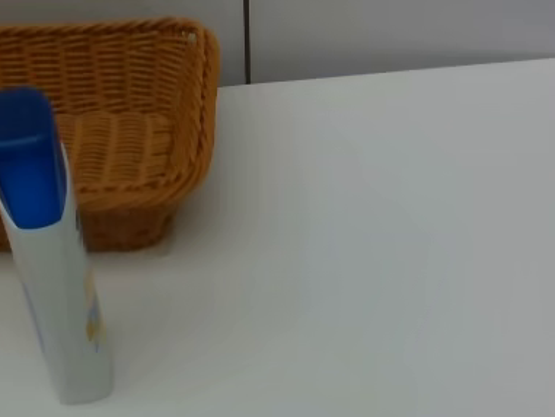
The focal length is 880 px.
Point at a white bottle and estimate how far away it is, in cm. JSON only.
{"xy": [28, 168], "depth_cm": 35.7}
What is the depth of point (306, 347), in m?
0.485
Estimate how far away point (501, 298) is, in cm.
49.9
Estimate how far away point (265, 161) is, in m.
0.597
